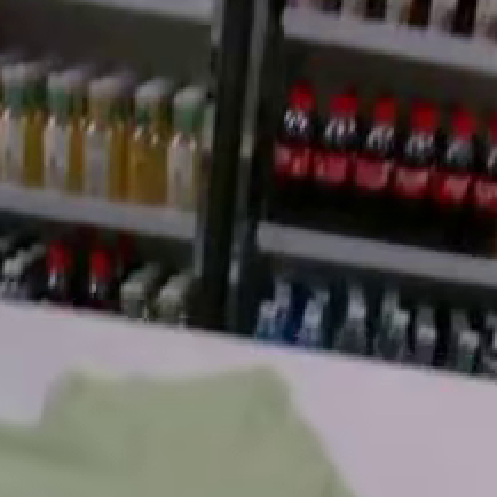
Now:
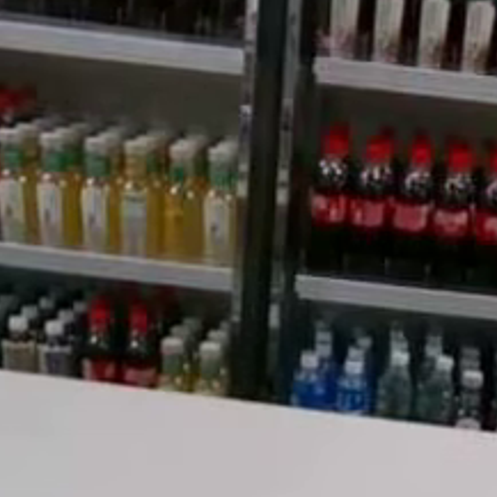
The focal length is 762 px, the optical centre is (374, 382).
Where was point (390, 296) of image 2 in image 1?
[349, 252]
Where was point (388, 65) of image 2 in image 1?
[355, 22]
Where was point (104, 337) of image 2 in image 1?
[63, 279]
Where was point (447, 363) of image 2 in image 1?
[403, 319]
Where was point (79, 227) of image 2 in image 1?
[39, 167]
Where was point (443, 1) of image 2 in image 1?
out of view
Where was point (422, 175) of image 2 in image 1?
[385, 133]
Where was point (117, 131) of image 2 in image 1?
[82, 72]
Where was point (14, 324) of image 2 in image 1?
out of view
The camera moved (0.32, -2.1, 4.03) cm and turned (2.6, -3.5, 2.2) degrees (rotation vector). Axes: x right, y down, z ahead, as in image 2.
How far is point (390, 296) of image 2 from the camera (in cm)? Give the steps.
In image 1: (349, 252)
Lens distortion: small
Without the rotation = (349, 252) rotated by (-2.6, 3.5, -2.2) degrees = (391, 288)
Disparity in y = 288 − 296 = -8 px, too small to triangulate
Depth by eye ≈ 130.4 cm
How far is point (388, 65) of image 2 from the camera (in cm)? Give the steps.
In image 1: (355, 22)
Lens distortion: small
Without the rotation = (355, 22) rotated by (-2.6, 3.5, -2.2) degrees = (389, 64)
Disparity in x = 389 − 388 = 1 px, too small to triangulate
Depth by eye ≈ 122.0 cm
